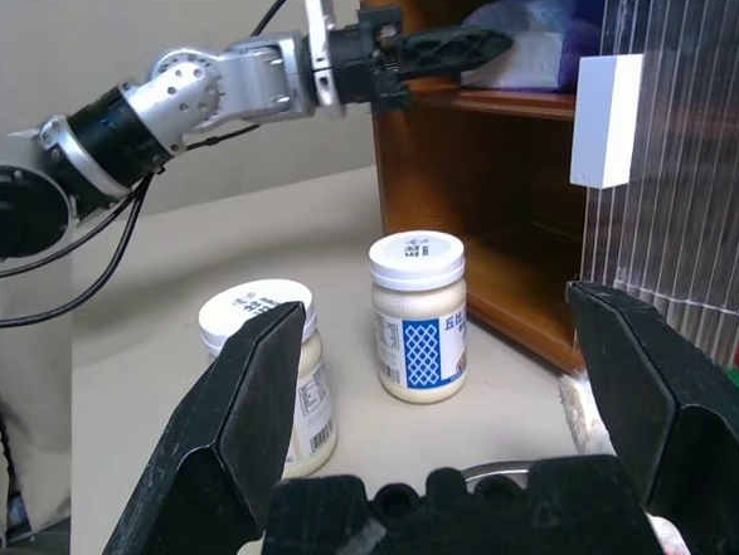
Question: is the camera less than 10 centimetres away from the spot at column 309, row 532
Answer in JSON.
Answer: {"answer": true}

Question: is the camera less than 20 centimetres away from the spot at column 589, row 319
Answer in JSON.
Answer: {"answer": true}

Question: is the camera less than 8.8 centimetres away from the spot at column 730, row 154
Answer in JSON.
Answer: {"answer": false}

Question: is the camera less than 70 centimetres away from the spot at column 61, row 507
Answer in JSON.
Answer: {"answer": false}

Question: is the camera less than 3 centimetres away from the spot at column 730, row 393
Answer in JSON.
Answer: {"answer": false}

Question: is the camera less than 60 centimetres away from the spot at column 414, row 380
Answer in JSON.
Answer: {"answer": true}

